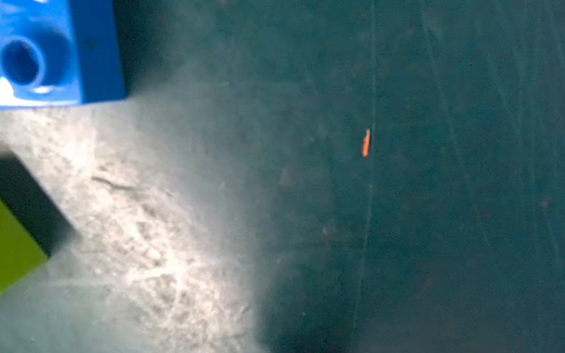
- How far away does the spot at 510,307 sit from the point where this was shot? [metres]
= 0.106
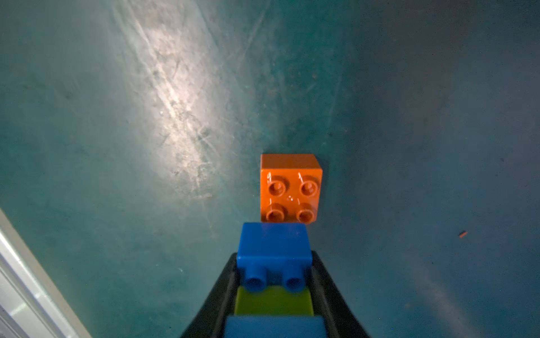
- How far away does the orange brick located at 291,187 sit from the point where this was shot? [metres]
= 0.098
